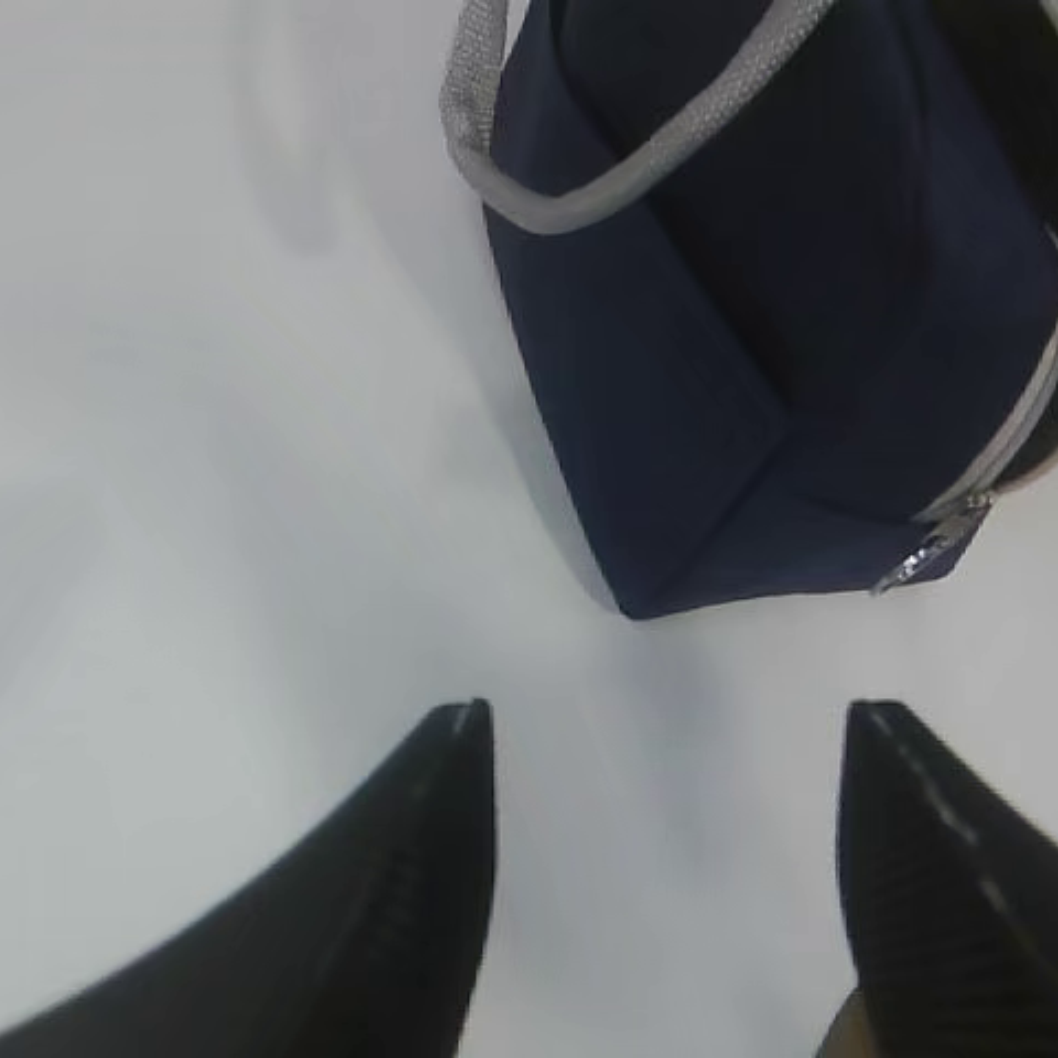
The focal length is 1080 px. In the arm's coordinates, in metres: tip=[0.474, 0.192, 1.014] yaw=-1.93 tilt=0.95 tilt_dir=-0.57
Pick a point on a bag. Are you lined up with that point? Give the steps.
Bag: at (825, 285)
Going straight down, the gripper lands at: (429, 1007)
Gap right in the image ≈ 0.062 m
Gap up in the image ≈ 0.149 m
Image right, in the arm's axes = (cos(yaw), sin(yaw)) = (cos(-1.93), sin(-1.93)) = (-0.352, -0.936)
Image up, in the arm's axes = (-sin(yaw), cos(yaw)) = (0.936, -0.352)
Move = gap right · image right + gap up · image up = 0.062 · (-0.352, -0.936) + 0.149 · (0.936, -0.352) = (0.118, -0.110) m
Target = tip + move = (0.474, 0.192) + (0.118, -0.110) = (0.592, 0.082) m
Length of the move = √(0.118² + (-0.110)²) = 0.161 m
Lined up (within 0.02 m)? 0.161 ≥ 0.02, so no
